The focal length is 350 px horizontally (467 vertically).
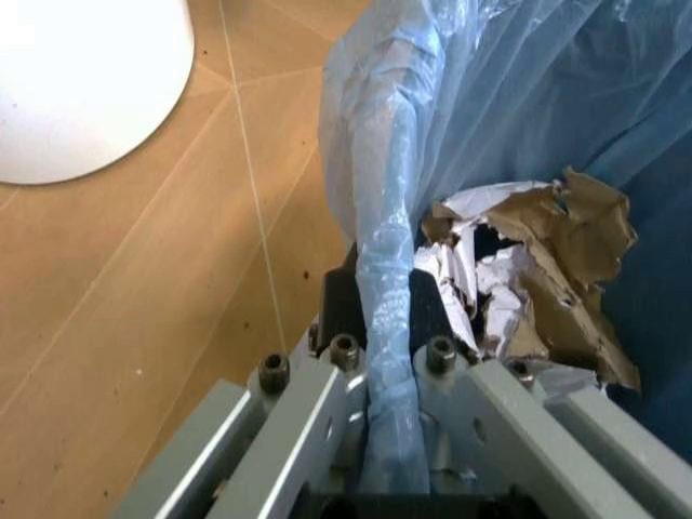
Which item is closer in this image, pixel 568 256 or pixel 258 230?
pixel 568 256

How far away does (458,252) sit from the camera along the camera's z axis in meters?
0.20

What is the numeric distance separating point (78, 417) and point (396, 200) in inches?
16.11

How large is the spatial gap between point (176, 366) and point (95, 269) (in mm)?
135

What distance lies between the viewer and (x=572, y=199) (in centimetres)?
19.4

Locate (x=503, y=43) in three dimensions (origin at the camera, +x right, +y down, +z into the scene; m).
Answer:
(0.073, -0.074, 0.157)

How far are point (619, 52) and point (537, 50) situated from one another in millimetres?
40

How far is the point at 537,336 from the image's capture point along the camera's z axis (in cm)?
20.4

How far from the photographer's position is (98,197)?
17.01 inches

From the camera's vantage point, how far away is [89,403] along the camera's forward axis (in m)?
0.36

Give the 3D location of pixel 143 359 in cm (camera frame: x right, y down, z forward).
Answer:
(-21.9, 8.1, 37.9)

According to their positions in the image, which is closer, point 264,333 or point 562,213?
point 562,213

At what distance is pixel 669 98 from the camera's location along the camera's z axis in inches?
6.60

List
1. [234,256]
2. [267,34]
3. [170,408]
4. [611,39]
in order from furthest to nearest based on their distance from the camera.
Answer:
[267,34] > [234,256] > [170,408] > [611,39]

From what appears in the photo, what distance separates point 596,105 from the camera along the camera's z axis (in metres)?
0.18

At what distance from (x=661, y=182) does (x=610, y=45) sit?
62 millimetres

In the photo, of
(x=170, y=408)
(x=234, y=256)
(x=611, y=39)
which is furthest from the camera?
(x=234, y=256)

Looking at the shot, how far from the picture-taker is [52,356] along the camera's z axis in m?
0.37

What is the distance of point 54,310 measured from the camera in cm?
38.4

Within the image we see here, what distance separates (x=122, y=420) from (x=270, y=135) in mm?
313

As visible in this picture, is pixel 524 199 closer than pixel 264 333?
Yes

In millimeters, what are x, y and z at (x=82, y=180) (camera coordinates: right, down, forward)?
(-331, -77, 437)

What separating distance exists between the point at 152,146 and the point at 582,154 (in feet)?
1.57
